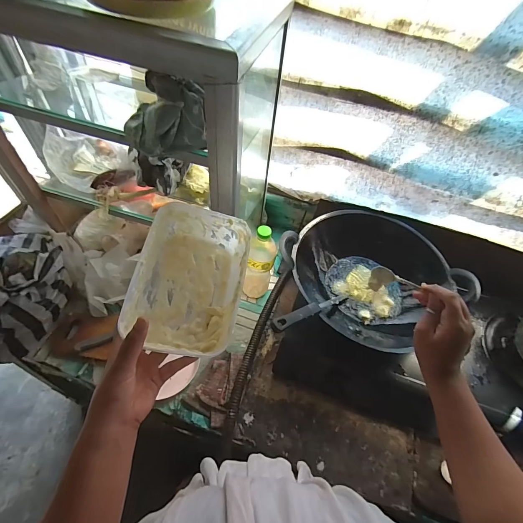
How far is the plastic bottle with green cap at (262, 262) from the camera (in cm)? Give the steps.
Opposite edges: (267, 225), (254, 299)
Real size ≈ 18.7 cm
Size in pixels = √((267 − 254)² + (299 − 225)²) = 75 px
Focal length ≈ 300 px
Distance = focal length × real size ÷ size in pixels = 300 × 18.7 ÷ 75 = 74.8 cm
